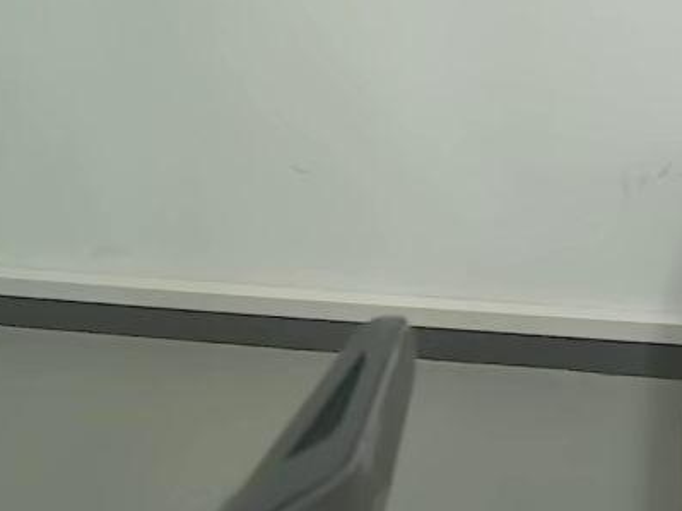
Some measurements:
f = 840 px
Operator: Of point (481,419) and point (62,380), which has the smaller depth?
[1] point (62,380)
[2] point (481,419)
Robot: 2
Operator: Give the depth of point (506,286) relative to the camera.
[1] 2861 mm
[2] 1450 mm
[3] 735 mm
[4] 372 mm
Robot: 3
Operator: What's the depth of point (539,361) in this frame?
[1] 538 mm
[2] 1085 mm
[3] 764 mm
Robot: 3
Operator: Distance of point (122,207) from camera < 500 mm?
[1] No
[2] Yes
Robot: 1
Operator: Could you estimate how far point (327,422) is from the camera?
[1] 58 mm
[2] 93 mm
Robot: 2
